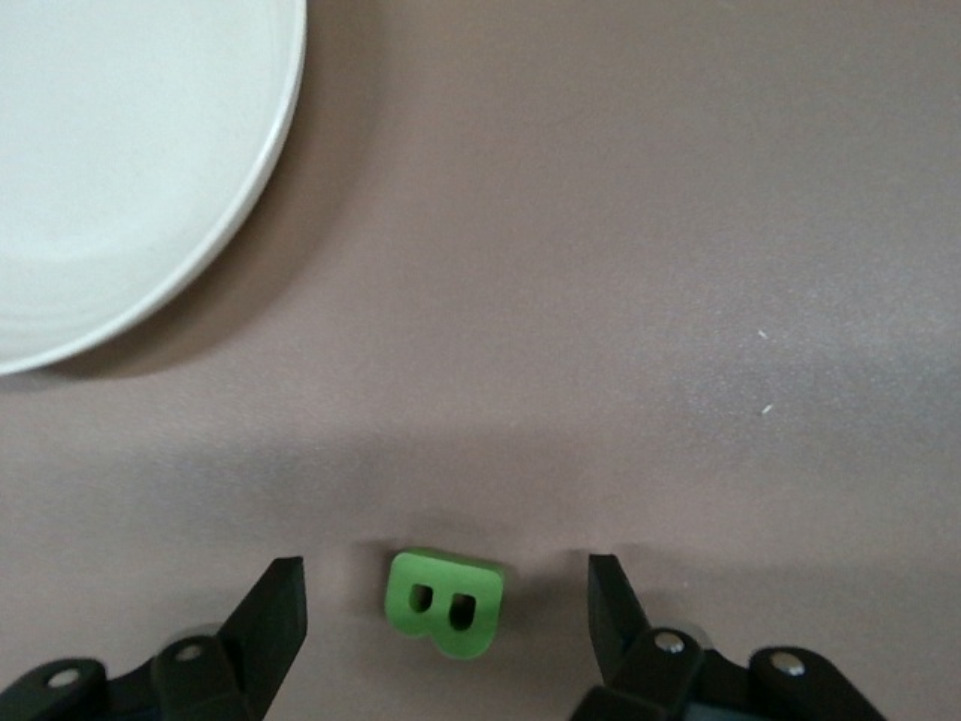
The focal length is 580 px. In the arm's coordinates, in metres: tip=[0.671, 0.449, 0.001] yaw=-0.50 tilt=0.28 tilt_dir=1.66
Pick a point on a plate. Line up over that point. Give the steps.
Plate: pixel (147, 108)
Spot straight below the gripper: (445, 574)
Error right in the picture ≈ -0.098 m
Error up in the picture ≈ 0.148 m
Picture right, in the arm's axes = (cos(yaw), sin(yaw)) = (cos(-0.50), sin(-0.50)) = (0.878, -0.479)
Picture up, in the arm's axes = (-sin(yaw), cos(yaw)) = (0.479, 0.878)
Move = error right * picture right + error up * picture up = -0.098 * (0.878, -0.479) + 0.148 * (0.479, 0.878) = (-0.015, 0.177) m
New position = tip + move = (0.671, 0.449) + (-0.015, 0.177) = (0.656, 0.626) m
Length of the move = sqrt((-0.015)^2 + 0.177^2) = 0.178 m
Lined up to begin with (within 0.02 m)? 0.178 >= 0.02, so no
